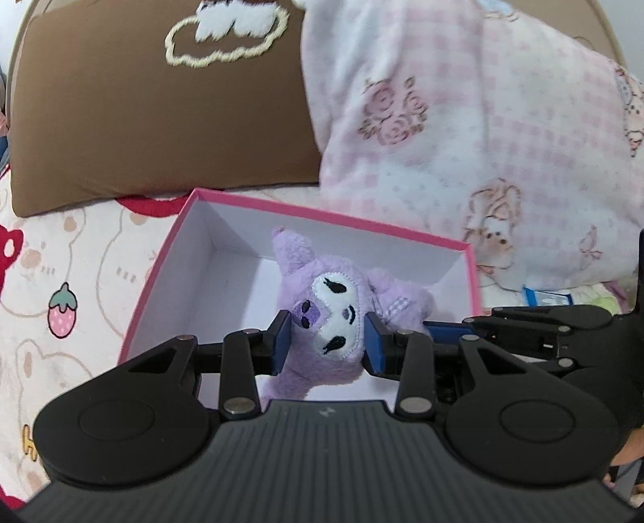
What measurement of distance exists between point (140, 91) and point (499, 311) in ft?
1.425

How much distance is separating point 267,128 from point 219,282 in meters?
0.188

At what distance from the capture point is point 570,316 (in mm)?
138

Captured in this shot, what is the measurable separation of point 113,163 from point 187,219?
7.62 inches

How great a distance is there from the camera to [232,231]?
321 millimetres

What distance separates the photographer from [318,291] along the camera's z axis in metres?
0.156

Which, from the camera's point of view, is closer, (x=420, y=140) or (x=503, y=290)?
(x=420, y=140)

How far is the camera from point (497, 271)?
13.68 inches

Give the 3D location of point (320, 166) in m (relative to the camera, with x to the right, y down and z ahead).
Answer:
(-0.004, -0.095, 0.345)

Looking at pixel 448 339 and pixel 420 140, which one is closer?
pixel 448 339

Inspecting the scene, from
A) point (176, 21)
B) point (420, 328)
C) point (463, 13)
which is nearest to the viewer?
point (420, 328)

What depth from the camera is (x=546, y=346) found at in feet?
0.424

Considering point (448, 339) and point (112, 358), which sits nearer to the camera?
point (448, 339)

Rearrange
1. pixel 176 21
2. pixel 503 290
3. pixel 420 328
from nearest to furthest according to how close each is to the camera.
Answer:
pixel 420 328 < pixel 176 21 < pixel 503 290

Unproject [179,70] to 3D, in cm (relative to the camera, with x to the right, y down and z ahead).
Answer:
(-17.1, -20.9, 28.0)

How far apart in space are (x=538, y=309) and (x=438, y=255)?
0.142m

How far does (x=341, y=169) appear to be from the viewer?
316 mm

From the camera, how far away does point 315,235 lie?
305 millimetres

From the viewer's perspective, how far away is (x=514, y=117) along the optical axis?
0.881ft

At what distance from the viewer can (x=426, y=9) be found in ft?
0.699

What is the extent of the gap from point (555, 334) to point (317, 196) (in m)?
0.338

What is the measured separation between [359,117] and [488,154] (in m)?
0.151

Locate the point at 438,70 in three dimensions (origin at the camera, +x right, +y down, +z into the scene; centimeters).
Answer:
(11.2, -17.5, 24.4)
